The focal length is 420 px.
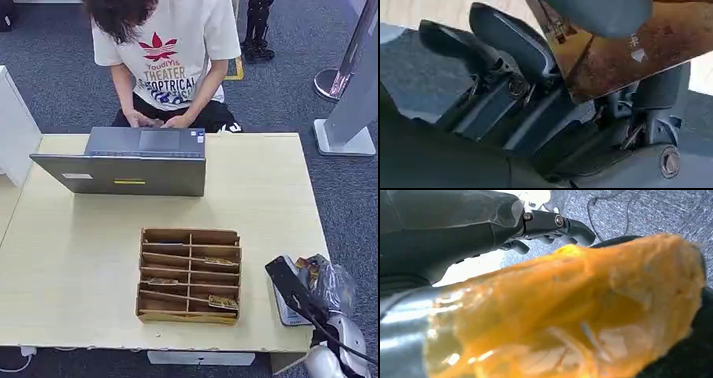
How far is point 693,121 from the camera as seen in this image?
62.52 inches

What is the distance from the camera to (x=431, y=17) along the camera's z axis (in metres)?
0.194

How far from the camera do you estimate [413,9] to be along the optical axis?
190 mm

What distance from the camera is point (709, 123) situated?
160.7 cm
